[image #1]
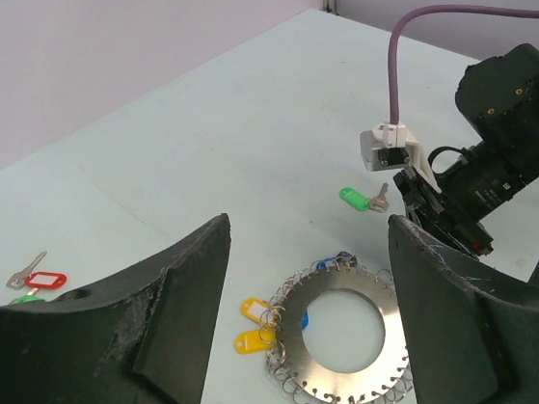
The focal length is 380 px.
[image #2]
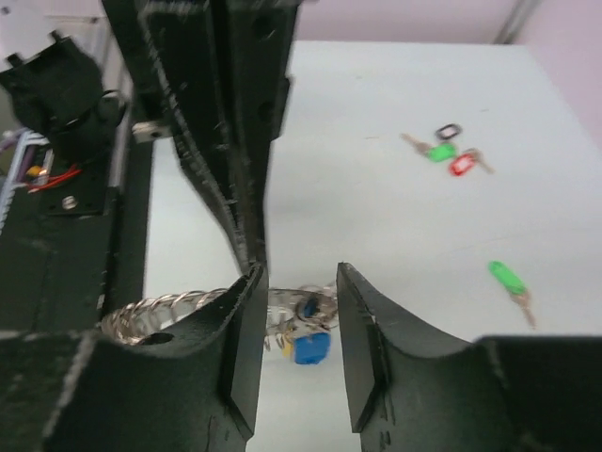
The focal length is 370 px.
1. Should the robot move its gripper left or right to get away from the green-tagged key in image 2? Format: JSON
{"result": "left"}
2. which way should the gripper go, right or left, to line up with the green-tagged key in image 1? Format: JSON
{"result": "right"}
